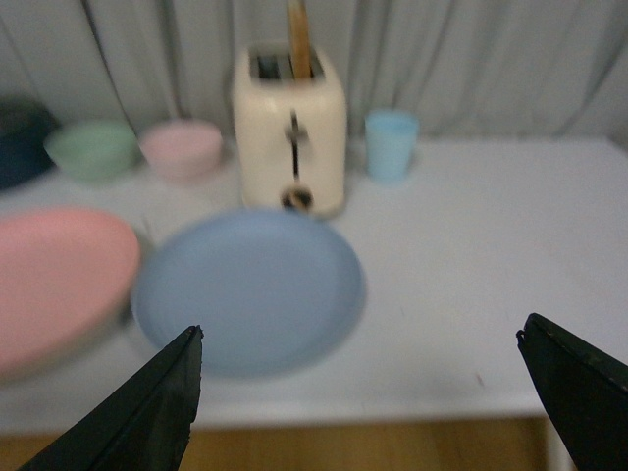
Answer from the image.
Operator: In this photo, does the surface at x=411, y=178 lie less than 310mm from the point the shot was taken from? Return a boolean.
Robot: false
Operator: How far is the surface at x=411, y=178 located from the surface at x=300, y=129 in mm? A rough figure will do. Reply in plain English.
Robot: The distance separating the surface at x=411, y=178 and the surface at x=300, y=129 is roughly 250mm.
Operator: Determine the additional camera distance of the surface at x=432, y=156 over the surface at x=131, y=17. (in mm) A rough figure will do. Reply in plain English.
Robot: Taking the surface at x=131, y=17 as the reference, the surface at x=432, y=156 is farther away by 125mm.
